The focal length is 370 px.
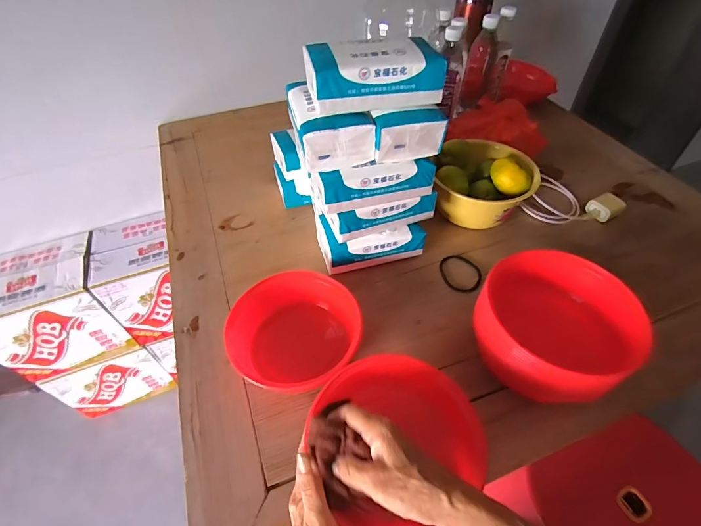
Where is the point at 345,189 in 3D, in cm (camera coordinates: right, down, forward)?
(-0.6, -9.5, 47.6)

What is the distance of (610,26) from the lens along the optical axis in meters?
1.198

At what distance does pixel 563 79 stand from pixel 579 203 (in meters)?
0.961

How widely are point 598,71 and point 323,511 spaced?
5.398 ft

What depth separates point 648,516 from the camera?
1.801ft

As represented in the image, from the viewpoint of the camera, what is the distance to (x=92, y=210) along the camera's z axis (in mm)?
1129

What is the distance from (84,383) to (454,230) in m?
1.230

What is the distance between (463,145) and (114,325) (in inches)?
40.45

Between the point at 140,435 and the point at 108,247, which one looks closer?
the point at 108,247

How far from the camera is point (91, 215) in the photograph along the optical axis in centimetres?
113.2

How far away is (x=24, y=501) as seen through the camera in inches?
45.50

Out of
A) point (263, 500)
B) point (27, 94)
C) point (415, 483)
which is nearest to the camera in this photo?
point (415, 483)

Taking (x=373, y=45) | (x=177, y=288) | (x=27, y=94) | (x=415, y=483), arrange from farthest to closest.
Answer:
(x=27, y=94) > (x=177, y=288) > (x=373, y=45) > (x=415, y=483)

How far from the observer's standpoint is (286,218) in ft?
2.222

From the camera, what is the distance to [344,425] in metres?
0.339

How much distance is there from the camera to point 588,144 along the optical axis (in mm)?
819

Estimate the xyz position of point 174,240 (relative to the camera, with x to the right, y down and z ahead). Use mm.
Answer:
(-311, -39, 653)

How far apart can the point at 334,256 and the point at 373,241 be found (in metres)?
0.063

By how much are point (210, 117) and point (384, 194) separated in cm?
63.6

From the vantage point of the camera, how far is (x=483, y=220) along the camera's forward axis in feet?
2.009

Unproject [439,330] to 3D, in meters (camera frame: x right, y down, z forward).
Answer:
(0.125, 0.095, 0.519)

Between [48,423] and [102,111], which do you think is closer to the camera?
[102,111]
